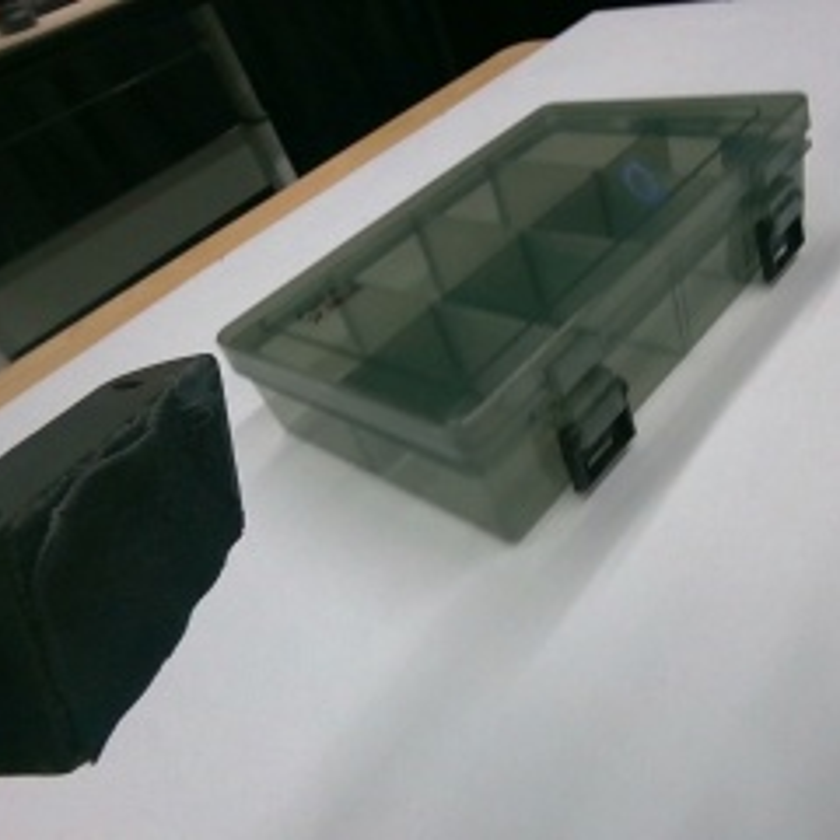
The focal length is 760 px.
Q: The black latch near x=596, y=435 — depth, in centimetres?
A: Approximately 21.8 cm.
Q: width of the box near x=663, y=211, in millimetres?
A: Approximately 206 mm.
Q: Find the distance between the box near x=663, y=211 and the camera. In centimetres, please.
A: Approximately 24.6 cm.
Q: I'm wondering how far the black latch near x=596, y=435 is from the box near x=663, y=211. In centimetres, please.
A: Approximately 8.1 cm.
